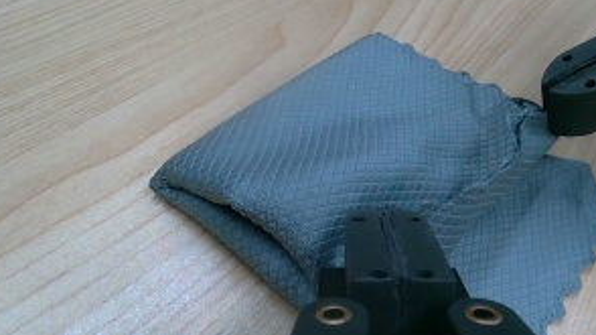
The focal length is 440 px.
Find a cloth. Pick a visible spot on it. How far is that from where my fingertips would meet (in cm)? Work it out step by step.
Where the fingertips would meet: at (376, 248), depth ≈ 11.4 cm
Cloth: at (355, 149), depth ≈ 13.2 cm
Ahead = object depth - fingertip depth = 13.2 - 11.4 = 1.8 cm
Right of the fingertips ≈ -0.5 cm
Down from the fingertips ≈ -2.9 cm
Total distance = √(ahead² + right² + down²) = √(1.8² + (-0.5)² + (-2.9)²) = 3.4 cm
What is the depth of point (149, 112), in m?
0.16
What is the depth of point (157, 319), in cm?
12.0
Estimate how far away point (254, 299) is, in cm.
12.7
